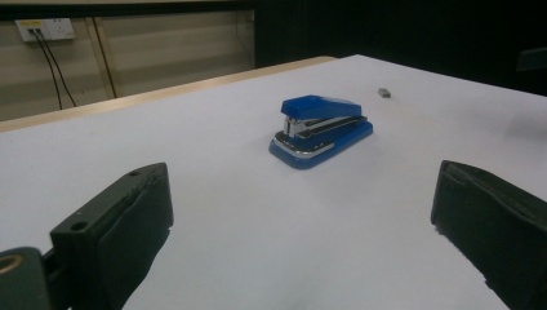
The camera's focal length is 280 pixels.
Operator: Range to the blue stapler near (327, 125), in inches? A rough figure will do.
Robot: That's 12 inches.
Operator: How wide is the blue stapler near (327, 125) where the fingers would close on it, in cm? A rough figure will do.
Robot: That'd be about 7 centimetres.
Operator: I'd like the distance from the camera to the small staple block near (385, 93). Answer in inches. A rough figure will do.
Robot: Around 18 inches.
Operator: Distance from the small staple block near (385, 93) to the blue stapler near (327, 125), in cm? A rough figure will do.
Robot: Close to 21 centimetres.
